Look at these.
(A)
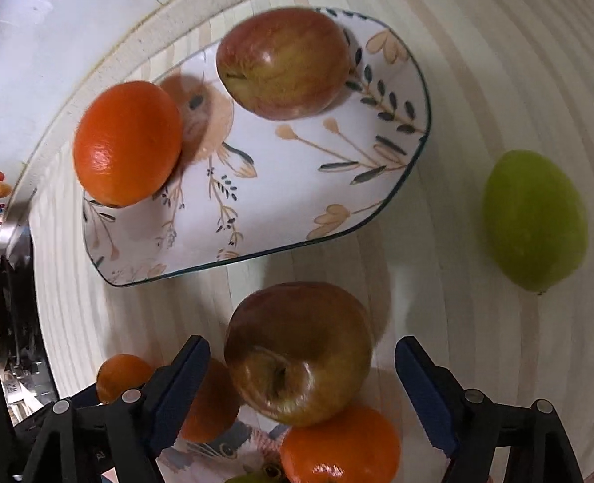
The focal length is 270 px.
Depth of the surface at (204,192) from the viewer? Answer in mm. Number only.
172

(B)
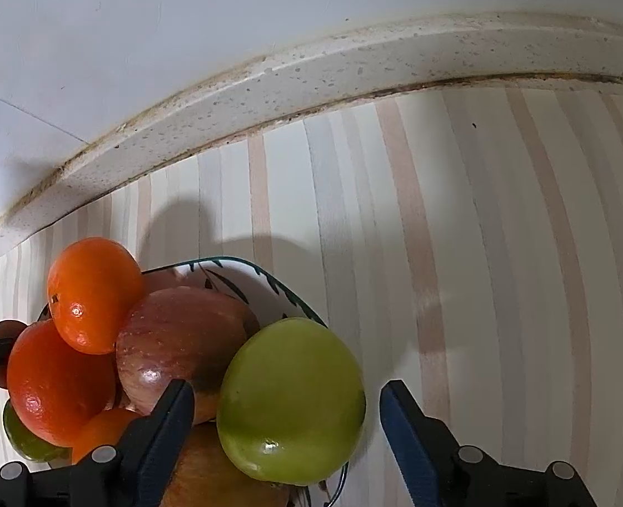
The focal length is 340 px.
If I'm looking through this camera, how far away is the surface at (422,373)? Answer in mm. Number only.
154

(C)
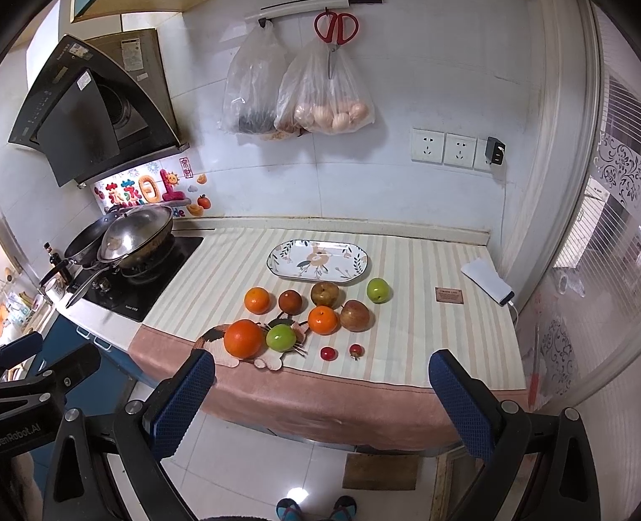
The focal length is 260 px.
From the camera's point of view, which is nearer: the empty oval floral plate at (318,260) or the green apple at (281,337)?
green apple

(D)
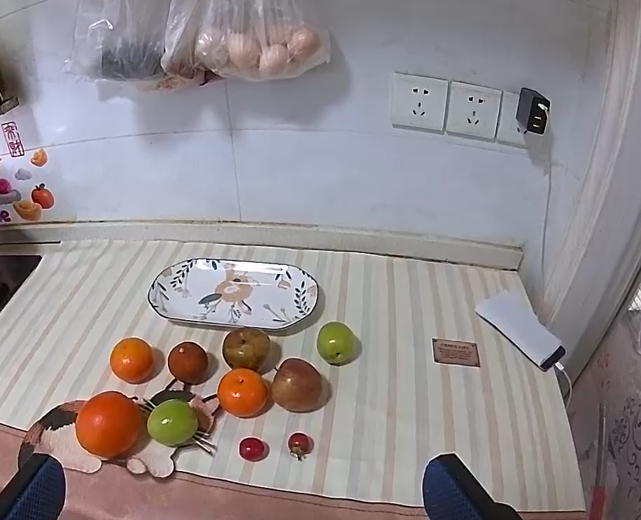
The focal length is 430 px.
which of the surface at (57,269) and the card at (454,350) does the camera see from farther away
surface at (57,269)

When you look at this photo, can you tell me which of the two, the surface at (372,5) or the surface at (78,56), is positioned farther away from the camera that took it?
surface at (372,5)

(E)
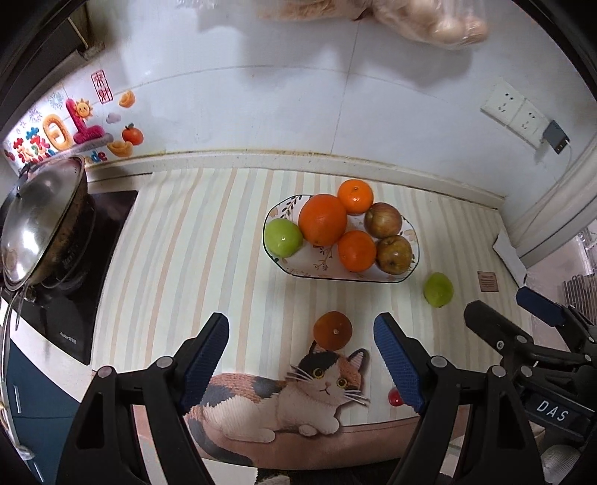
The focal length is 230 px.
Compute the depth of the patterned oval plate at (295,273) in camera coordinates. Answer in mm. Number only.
349

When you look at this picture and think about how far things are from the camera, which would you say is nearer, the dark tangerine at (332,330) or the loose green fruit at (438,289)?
dark tangerine

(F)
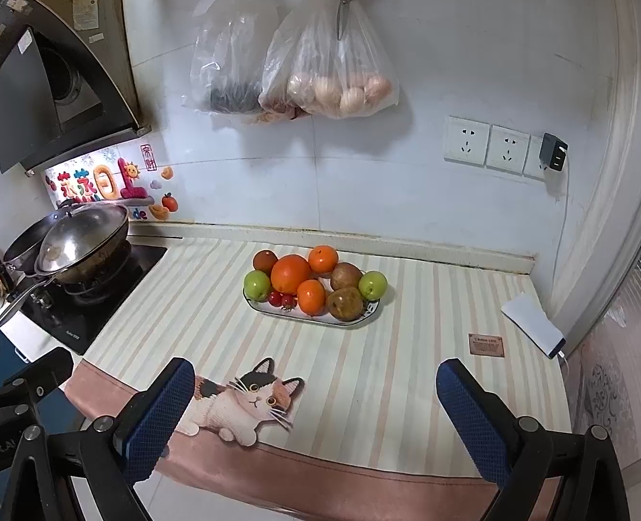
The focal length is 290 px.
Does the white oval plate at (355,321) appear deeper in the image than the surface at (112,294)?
Nope

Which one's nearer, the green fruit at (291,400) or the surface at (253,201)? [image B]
green fruit at (291,400)

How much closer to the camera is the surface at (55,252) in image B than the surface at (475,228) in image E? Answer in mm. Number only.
188

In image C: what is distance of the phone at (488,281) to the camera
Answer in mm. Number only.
604

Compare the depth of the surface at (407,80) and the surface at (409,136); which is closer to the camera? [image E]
surface at (407,80)

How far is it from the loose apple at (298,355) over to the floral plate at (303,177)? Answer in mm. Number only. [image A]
93

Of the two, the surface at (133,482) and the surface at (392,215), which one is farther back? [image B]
surface at (392,215)

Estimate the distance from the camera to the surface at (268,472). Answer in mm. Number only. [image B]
94

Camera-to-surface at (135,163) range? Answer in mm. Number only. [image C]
704

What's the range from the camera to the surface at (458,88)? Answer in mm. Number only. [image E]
248

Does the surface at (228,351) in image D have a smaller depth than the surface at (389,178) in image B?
Nope

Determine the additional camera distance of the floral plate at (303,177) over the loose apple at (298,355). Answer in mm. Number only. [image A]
54

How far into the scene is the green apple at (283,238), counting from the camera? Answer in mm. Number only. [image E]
334

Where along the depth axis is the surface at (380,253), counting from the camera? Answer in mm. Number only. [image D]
833

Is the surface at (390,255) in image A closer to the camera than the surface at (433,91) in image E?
Yep

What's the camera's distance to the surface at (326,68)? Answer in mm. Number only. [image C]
474

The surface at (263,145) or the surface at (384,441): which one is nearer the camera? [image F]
surface at (384,441)

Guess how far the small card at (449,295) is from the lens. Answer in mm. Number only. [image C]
602

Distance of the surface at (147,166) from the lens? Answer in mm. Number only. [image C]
825

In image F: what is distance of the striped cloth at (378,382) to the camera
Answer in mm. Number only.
451

